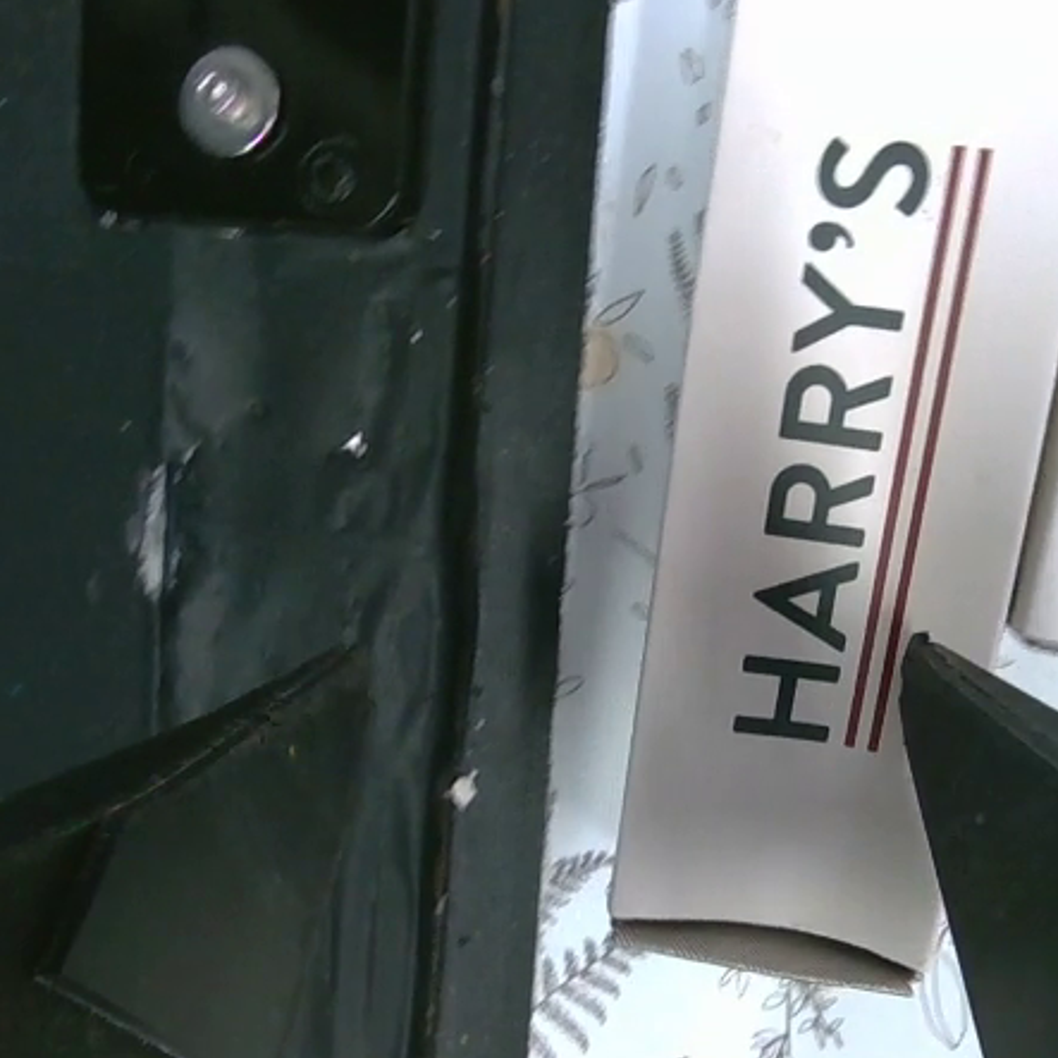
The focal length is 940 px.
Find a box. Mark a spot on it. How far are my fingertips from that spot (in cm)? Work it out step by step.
Where the fingertips would meet: pixel (637, 666), depth ≈ 14.9 cm
Box: pixel (918, 106), depth ≈ 13.7 cm
Forward = object depth - fingertip depth = 13.7 - 14.9 = -1.2 cm
Right of the fingertips ≈ 4.2 cm
Down from the fingertips ≈ -8.4 cm
Straight-line distance = sqrt(forward^2 + right^2 + down^2) = sqrt((-1.2)^2 + 4.2^2 + (-8.4)^2) = 9.5 cm
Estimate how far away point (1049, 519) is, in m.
0.14
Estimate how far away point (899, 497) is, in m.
0.14
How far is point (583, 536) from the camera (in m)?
0.19
